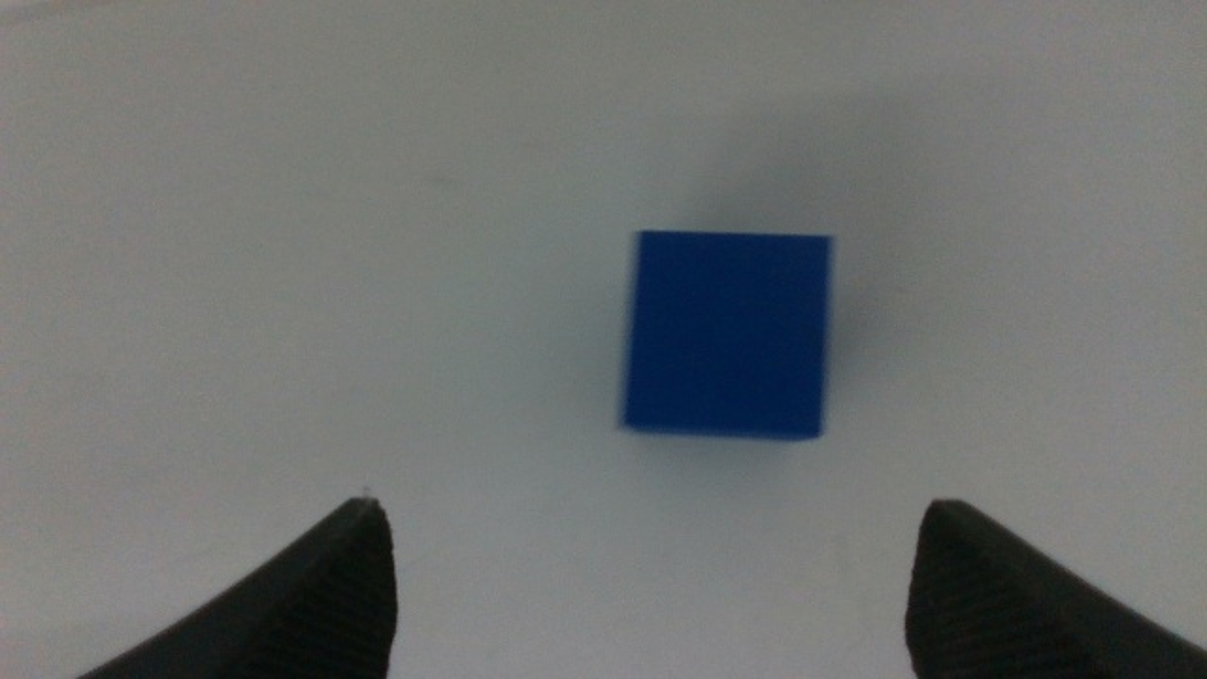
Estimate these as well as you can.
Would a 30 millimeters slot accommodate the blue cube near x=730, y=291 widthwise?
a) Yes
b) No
b) No
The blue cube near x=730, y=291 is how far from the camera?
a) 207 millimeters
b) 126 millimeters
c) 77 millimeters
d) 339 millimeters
a) 207 millimeters
